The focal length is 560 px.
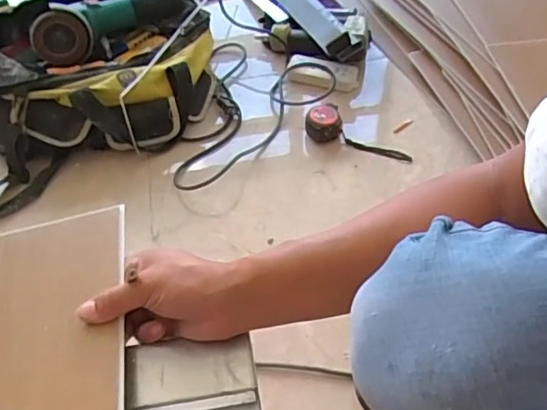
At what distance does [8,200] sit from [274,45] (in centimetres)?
57.2

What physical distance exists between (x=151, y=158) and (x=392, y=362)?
0.746 m

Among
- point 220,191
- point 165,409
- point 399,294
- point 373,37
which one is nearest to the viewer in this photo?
point 399,294

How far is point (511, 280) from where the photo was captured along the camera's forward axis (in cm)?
27.4

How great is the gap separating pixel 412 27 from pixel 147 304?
2.844 feet

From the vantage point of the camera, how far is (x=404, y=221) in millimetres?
448

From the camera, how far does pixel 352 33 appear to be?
1052mm

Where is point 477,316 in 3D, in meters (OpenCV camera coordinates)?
(0.096, 0.052, 0.265)

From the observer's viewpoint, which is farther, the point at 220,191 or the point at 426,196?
the point at 220,191

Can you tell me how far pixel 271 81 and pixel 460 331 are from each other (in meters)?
0.915

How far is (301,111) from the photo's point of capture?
100.9 cm

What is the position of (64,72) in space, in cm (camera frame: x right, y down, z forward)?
(-35.3, -22.4, 93.9)

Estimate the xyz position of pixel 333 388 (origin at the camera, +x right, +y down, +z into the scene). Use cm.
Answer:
(7.7, 23.5, 72.1)

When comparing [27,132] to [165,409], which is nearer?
[165,409]

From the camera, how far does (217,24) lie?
1.078 metres

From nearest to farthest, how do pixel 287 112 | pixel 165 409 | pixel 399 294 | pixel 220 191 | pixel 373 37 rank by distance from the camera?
1. pixel 399 294
2. pixel 165 409
3. pixel 220 191
4. pixel 287 112
5. pixel 373 37

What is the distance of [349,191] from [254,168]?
0.160 metres

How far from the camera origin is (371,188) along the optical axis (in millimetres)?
917

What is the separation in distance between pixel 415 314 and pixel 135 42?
89.3 centimetres

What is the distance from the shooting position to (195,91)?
1027 millimetres

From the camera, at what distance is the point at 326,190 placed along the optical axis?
3.004 ft

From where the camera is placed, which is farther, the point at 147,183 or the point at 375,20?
the point at 375,20

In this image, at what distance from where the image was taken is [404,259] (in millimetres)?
308
